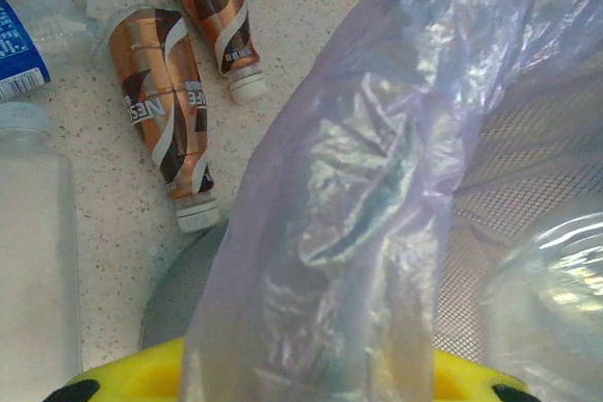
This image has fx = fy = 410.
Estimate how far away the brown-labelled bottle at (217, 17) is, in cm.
34.2
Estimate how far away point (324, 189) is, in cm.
6.4
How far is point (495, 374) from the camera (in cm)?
6.5
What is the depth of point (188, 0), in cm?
32.7
